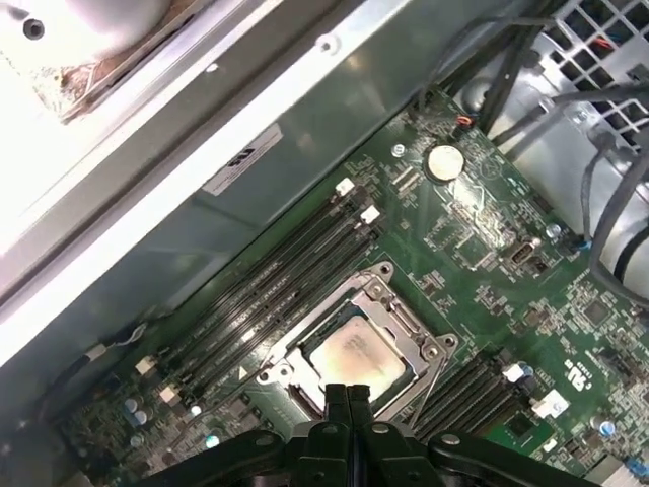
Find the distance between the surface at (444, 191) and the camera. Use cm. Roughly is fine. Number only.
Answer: 23
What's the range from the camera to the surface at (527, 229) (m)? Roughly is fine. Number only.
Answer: 0.23
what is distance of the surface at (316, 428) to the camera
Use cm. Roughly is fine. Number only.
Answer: 11
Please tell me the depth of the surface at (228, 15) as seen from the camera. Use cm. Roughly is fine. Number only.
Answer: 27
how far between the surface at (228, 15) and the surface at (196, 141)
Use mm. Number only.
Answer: 225
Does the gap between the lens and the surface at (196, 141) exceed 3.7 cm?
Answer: Yes
